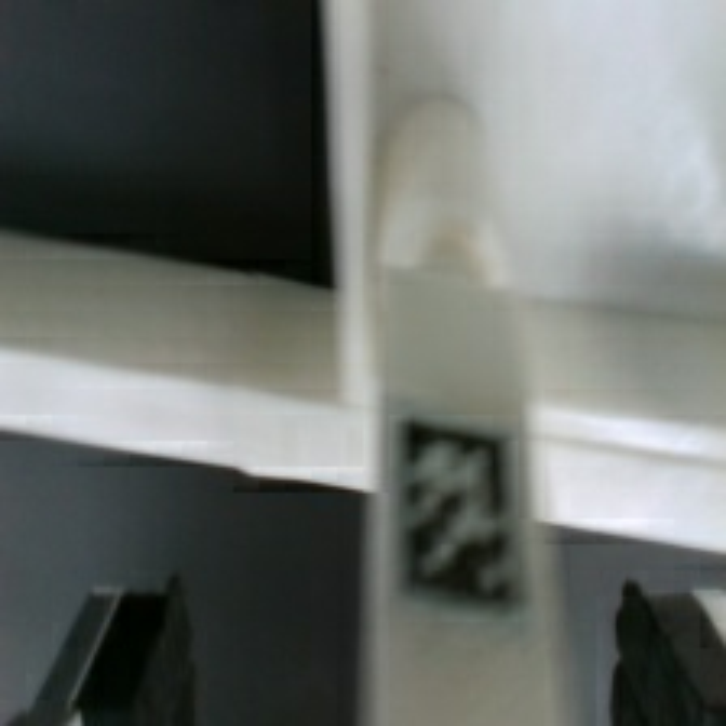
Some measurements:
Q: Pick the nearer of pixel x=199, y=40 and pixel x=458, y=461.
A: Pixel x=458, y=461.
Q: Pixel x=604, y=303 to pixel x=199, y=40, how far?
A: About 5.0 inches.
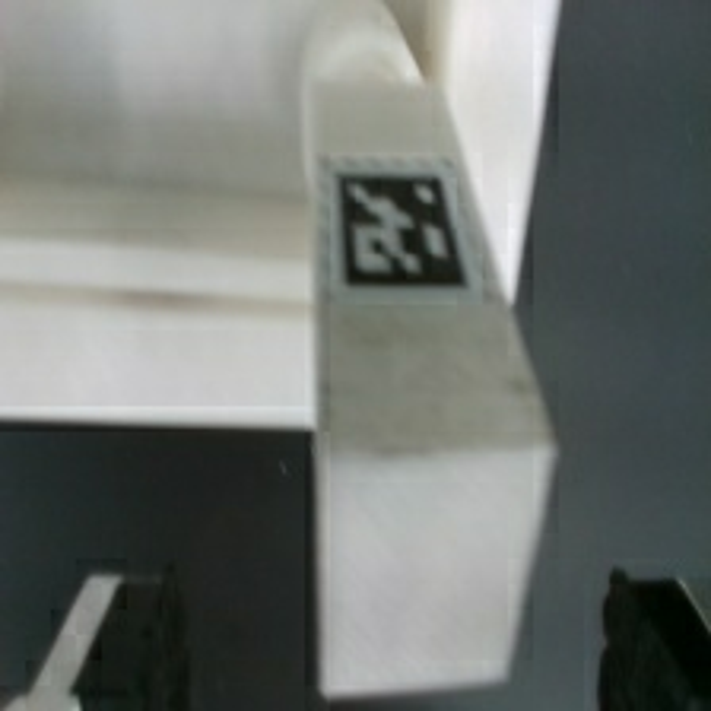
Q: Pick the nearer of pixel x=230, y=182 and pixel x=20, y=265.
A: Pixel x=20, y=265.
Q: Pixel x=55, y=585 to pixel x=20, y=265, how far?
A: About 3.8 inches.
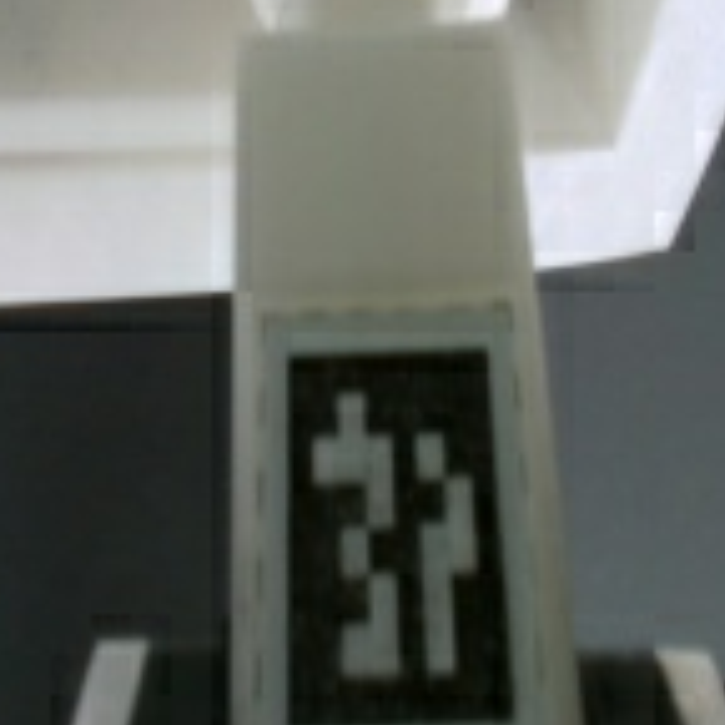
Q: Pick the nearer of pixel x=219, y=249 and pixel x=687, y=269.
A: Pixel x=219, y=249.
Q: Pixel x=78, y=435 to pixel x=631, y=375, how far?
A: About 6.4 inches.
